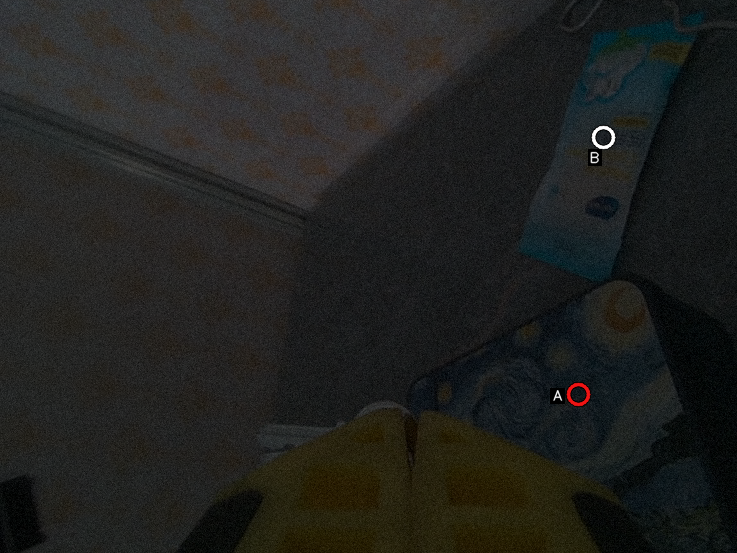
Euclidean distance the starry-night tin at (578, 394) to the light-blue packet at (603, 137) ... 191 millimetres.
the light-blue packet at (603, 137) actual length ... 174 millimetres.
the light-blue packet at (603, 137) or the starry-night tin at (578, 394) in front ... The starry-night tin.
